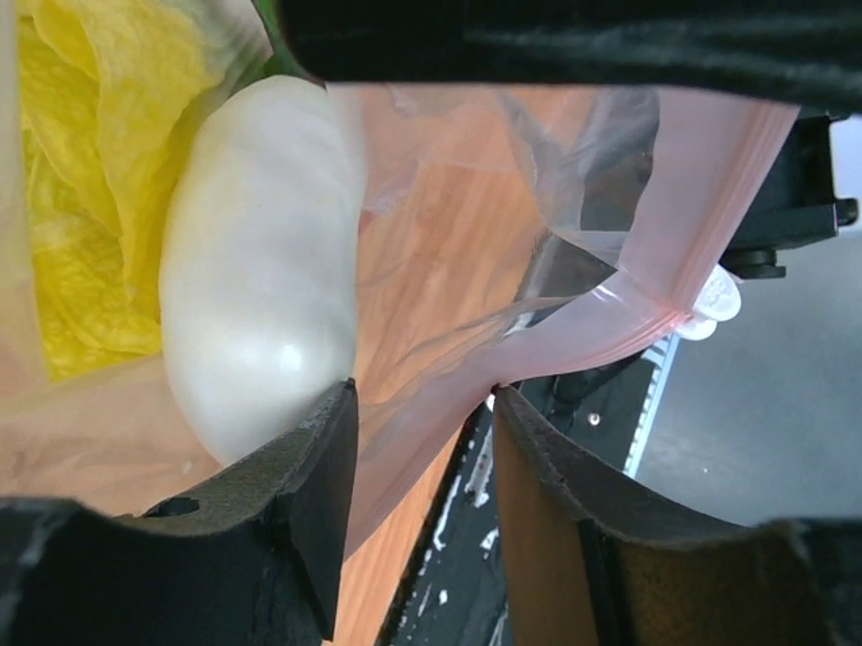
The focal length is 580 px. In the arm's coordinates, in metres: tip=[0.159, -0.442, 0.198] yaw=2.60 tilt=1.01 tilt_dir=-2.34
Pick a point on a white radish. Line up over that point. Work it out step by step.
White radish: at (259, 249)
Where the gripper would land: (310, 384)
Error right in the image ≈ -0.042 m
Error up in the image ≈ 0.034 m
Image right, in the arm's axes = (cos(yaw), sin(yaw)) = (cos(2.60), sin(2.60)) = (-0.857, 0.516)
Image up, in the arm's axes = (-sin(yaw), cos(yaw)) = (-0.516, -0.857)
Move = error right × image right + error up × image up = -0.042 × (-0.857, 0.516) + 0.034 × (-0.516, -0.857) = (0.018, -0.051) m
Goal = tip + move = (0.159, -0.442) + (0.018, -0.051) = (0.177, -0.493) m
Distance to move = √(0.018² + (-0.051)²) = 0.054 m
Lined up before moving (within 0.02 m)? 0.054 ≥ 0.02, so no
